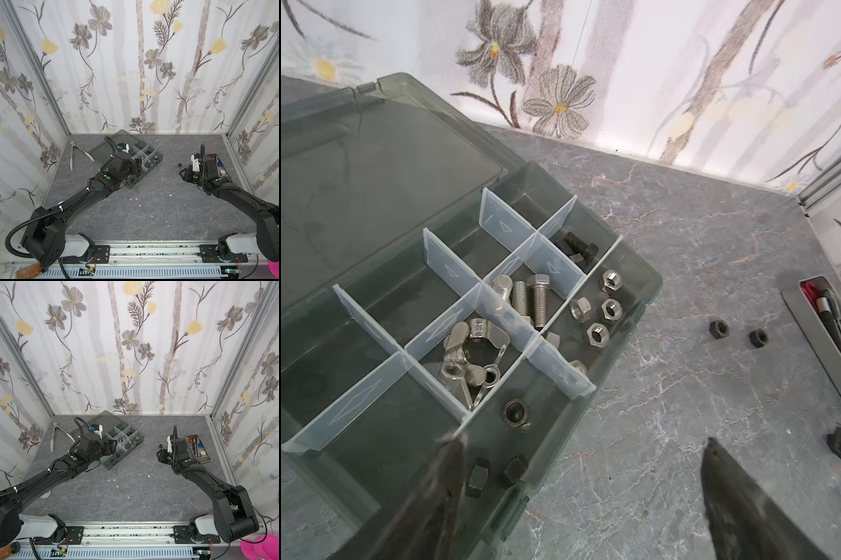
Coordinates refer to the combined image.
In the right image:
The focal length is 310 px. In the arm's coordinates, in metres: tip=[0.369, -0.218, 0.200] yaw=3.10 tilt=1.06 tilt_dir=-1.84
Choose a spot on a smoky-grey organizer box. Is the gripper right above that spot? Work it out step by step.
Smoky-grey organizer box: at (652, 283)
Going straight down, the gripper lands at: (489, 472)
Gap right in the picture: about 0.145 m
Gap up in the picture: about 0.166 m
Picture right, in the arm's axes = (cos(yaw), sin(yaw)) = (cos(3.10), sin(3.10)) = (-0.999, 0.042)
Picture up, in the arm's axes = (-sin(yaw), cos(yaw)) = (-0.042, -0.999)
Move = gap right * picture right + gap up * picture up = 0.145 * (-0.999, 0.042) + 0.166 * (-0.042, -0.999) = (-0.152, -0.160) m
Goal = tip + move = (0.369, -0.218) + (-0.152, -0.160) = (0.217, -0.378) m
Distance to move = sqrt((-0.152)^2 + (-0.160)^2) = 0.221 m
Lined up (within 0.02 m)? 0.221 >= 0.02, so no
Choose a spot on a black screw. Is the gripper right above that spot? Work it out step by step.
Black screw: at (577, 244)
Going straight down, the gripper lands at: (489, 472)
Gap right in the picture: about 0.068 m
Gap up in the picture: about 0.212 m
Picture right, in the arm's axes = (cos(yaw), sin(yaw)) = (cos(3.10), sin(3.10)) = (-0.999, 0.042)
Picture up, in the arm's axes = (-sin(yaw), cos(yaw)) = (-0.042, -0.999)
Move = gap right * picture right + gap up * picture up = 0.068 * (-0.999, 0.042) + 0.212 * (-0.042, -0.999) = (-0.077, -0.209) m
Goal = tip + move = (0.369, -0.218) + (-0.077, -0.209) = (0.292, -0.427) m
Distance to move = sqrt((-0.077)^2 + (-0.209)^2) = 0.223 m
Lined up (within 0.02 m)? 0.223 >= 0.02, so no
